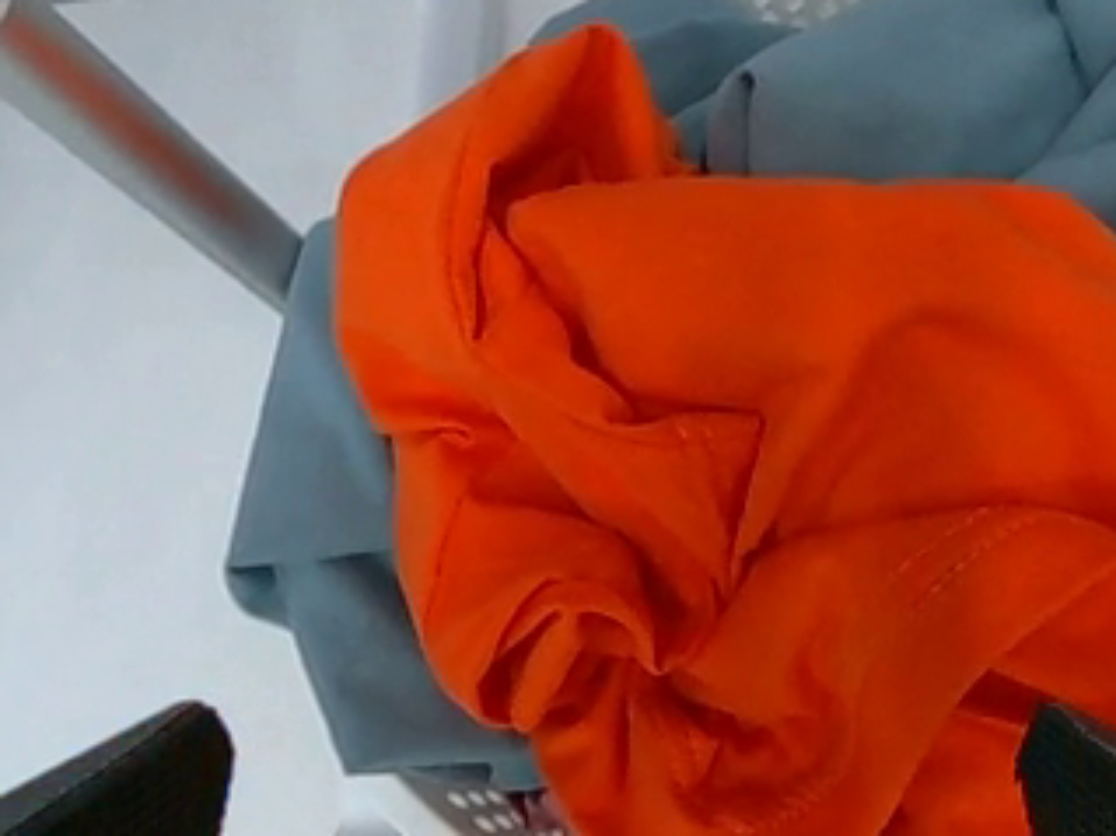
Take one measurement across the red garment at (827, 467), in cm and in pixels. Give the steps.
Real span ≈ 18.9 cm
Edge pixels: (537, 755), (1084, 214)
Span in the image = √((1084 - 537)² + (755 - 214)²) = 769 px
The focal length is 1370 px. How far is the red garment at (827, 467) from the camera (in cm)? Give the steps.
Distance = focal length · real span / span in the image = 1370 · 18.9 / 769 = 33.7 cm
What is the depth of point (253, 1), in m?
0.604
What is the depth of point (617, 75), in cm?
32.6
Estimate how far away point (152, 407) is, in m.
0.563
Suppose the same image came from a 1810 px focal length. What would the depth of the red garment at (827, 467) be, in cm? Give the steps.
Distance = focal length · real span / span in the image = 1810 · 18.9 / 769 = 44.5 cm
